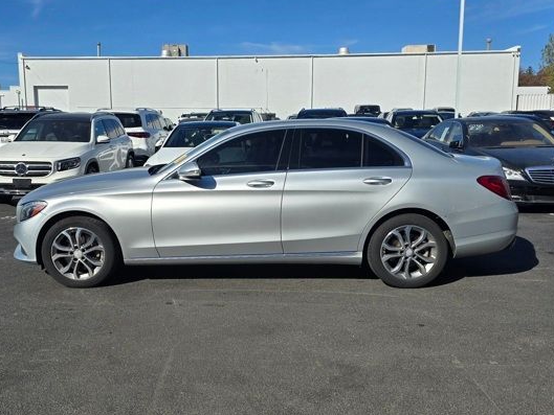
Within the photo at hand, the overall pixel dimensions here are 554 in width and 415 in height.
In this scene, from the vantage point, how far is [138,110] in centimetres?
1779

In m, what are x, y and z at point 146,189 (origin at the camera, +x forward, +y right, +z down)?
(5.34, -1.24, -0.17)

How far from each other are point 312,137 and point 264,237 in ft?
3.58

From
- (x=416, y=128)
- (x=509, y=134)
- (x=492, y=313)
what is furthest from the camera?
(x=416, y=128)

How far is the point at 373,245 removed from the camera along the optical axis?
5.40 meters

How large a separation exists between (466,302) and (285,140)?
88.4 inches

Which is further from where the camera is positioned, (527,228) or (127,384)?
(527,228)

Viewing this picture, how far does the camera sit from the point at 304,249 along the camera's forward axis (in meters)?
5.38

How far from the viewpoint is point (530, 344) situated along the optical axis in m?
4.20

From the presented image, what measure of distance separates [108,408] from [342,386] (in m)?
1.43

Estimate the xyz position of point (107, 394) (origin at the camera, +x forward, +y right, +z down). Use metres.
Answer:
(3.45, -1.04, 1.15)

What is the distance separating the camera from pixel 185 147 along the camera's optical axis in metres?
10.8

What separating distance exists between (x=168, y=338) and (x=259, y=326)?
727 mm

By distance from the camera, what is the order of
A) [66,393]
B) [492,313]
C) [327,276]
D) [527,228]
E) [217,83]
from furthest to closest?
1. [217,83]
2. [527,228]
3. [327,276]
4. [492,313]
5. [66,393]

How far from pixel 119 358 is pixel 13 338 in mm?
995

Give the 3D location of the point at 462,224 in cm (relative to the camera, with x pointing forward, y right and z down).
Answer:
(543, 176, 16)

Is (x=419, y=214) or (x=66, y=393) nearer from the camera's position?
(x=66, y=393)

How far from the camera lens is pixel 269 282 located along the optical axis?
5.67 metres

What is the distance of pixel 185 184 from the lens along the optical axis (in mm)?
5335

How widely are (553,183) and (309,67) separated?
35898mm

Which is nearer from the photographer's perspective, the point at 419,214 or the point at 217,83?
the point at 419,214

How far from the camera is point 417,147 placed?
219 inches

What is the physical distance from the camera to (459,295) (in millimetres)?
5289
